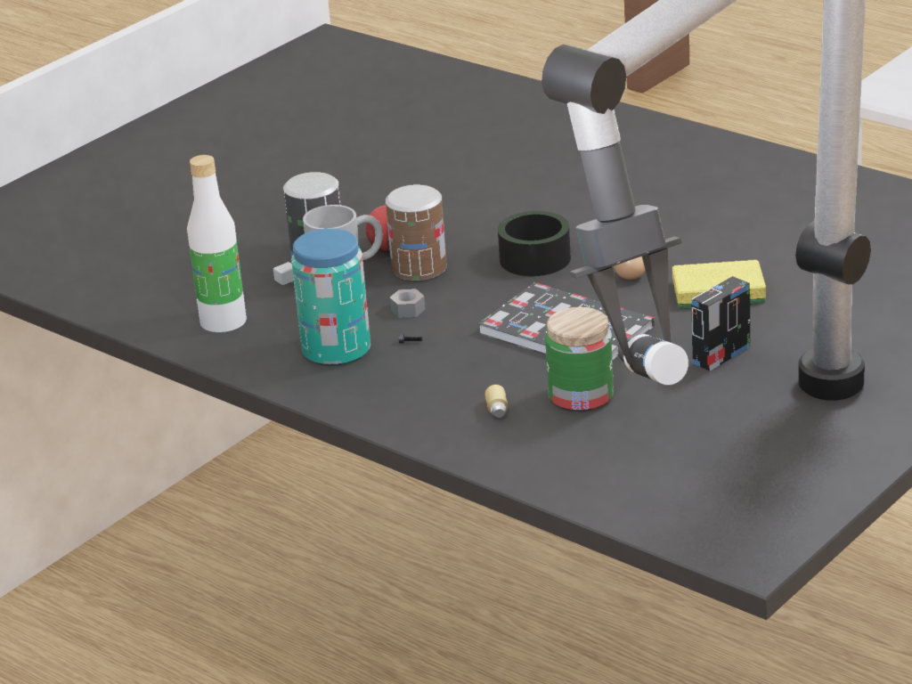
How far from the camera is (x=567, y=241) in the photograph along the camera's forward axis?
3124mm

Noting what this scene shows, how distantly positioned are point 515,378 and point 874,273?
20.32 inches

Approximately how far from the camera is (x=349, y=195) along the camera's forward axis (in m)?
3.360

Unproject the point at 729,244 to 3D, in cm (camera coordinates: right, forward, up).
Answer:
(36.6, 315.7, 13.0)

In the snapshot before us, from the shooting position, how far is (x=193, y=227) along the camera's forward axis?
9.775ft

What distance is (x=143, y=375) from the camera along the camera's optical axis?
3.814 metres

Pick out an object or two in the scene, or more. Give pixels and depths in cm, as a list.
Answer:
- block (283, 273): 313.2 cm
- jar (579, 359): 277.5 cm

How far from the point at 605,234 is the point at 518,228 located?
729 mm

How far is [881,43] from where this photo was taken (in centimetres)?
532.5

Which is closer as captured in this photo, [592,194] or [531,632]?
[592,194]

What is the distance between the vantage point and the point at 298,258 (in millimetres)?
2889

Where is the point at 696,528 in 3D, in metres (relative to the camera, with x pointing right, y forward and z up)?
(0.264, 2.593, -0.205)

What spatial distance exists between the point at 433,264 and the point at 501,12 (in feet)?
8.575

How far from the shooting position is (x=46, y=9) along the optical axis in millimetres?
5844

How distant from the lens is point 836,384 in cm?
278.6

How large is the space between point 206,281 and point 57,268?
0.315 meters

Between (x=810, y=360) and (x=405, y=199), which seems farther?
(x=405, y=199)

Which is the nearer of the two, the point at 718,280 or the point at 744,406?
the point at 744,406
